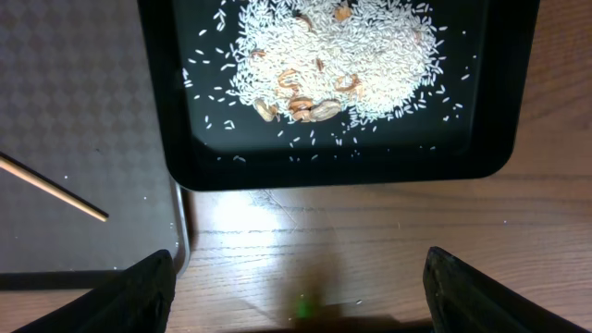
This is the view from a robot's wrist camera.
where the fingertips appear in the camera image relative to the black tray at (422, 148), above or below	Below.
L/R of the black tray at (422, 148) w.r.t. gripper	Right.
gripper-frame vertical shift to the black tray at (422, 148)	0.028 m down.
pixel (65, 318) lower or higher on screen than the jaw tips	Lower.
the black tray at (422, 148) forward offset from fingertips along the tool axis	0.182 m.
